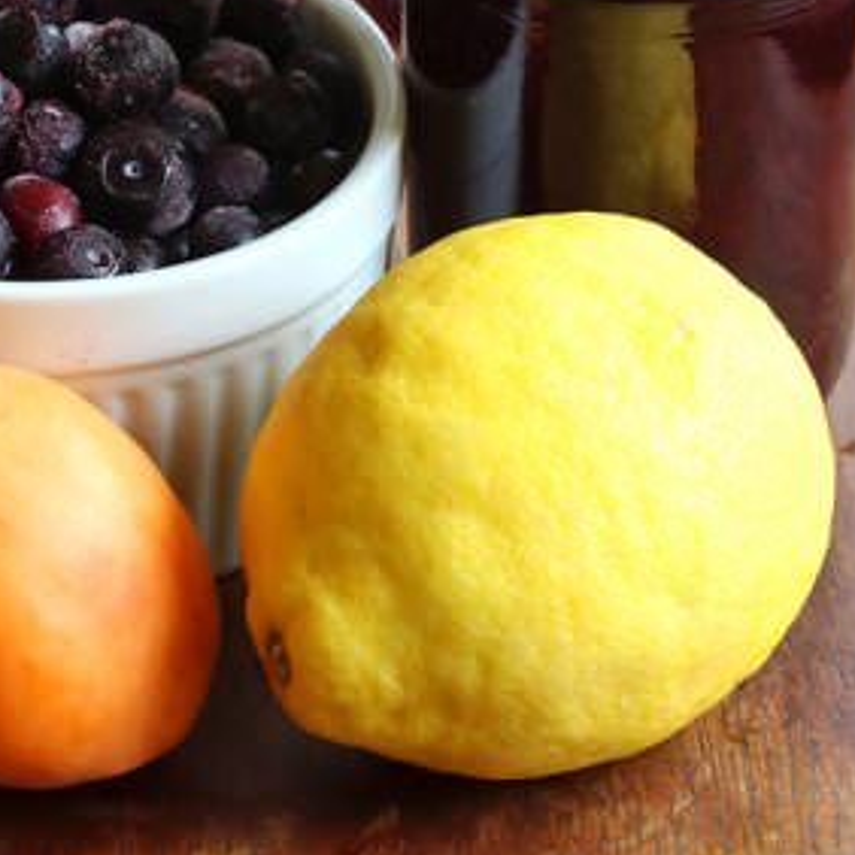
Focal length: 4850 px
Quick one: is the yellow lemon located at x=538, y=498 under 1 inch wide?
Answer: No.
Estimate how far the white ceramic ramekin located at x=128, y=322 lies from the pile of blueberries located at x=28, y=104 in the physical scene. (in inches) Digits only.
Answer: 1.5
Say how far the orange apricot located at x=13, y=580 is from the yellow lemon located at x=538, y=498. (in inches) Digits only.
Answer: 2.5
